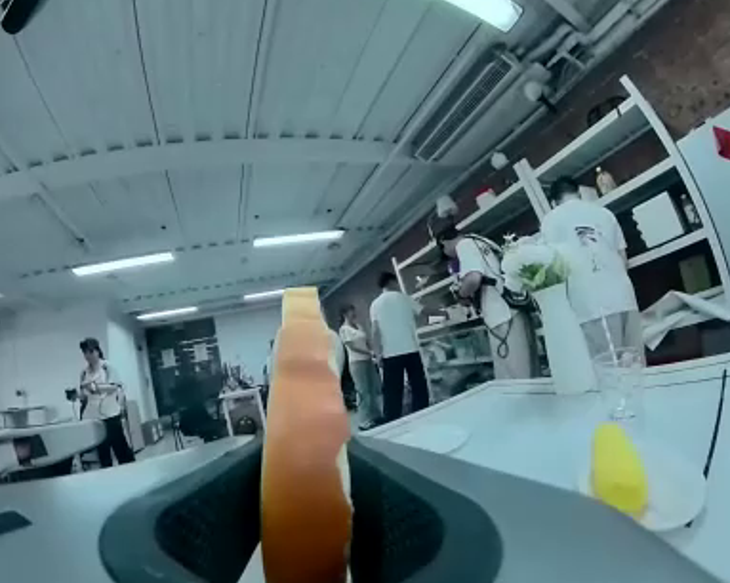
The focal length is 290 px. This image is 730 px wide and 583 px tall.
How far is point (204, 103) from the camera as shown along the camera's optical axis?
1695 mm

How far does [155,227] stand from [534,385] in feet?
12.471

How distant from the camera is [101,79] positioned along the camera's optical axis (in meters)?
1.101

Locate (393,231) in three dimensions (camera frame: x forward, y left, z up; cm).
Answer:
(486.3, -49.5, 100.9)

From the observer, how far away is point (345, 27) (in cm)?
153.5

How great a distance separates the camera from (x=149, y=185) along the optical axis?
7.239 feet

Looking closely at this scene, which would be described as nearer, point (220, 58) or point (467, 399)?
point (467, 399)

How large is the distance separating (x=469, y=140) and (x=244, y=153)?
85.94 inches

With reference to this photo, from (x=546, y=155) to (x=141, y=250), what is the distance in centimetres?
495.5

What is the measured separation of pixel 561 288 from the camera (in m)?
0.607

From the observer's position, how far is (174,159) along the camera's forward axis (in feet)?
6.200

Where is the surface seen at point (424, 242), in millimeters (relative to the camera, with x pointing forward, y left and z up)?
(4381, -902, 730)

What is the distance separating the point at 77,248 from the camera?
2501 millimetres

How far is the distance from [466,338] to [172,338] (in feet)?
17.732

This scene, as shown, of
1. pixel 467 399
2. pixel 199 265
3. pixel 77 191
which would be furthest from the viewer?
pixel 199 265

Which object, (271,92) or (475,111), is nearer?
(271,92)

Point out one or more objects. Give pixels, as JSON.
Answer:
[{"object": "bread", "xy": [307, 462]}]

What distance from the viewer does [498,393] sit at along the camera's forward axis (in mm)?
796
